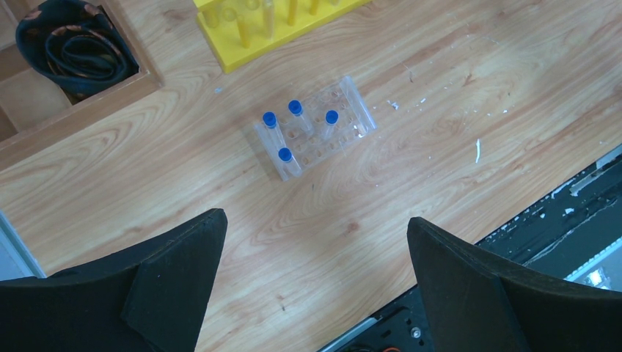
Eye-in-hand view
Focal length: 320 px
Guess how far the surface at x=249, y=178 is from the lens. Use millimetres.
404
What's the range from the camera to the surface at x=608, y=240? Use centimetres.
47.0
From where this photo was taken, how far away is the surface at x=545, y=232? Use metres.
0.459
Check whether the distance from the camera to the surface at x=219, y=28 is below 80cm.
yes
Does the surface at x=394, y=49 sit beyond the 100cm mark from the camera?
no
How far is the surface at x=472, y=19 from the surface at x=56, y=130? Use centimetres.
54.7
